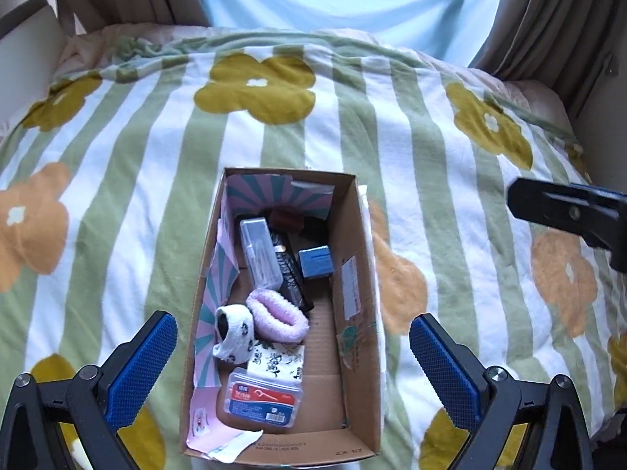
[INFO] the tissue pack located at column 278, row 359 camera range: 268 millimeters.
[INFO] width (the small blue box located at column 315, row 263): 38 millimeters.
[INFO] farther from viewpoint the floss-pick box located at column 263, row 399 vs the black packet located at column 292, row 272: The black packet.
[INFO] the open cardboard box located at column 356, row 248 depth from viewpoint: 270 millimeters.
[INFO] further back: the panda sock located at column 234, row 331 or the small blue box located at column 315, row 263: The small blue box.
[INFO] the green-striped flowered blanket located at column 123, row 212 depth: 355 millimeters.
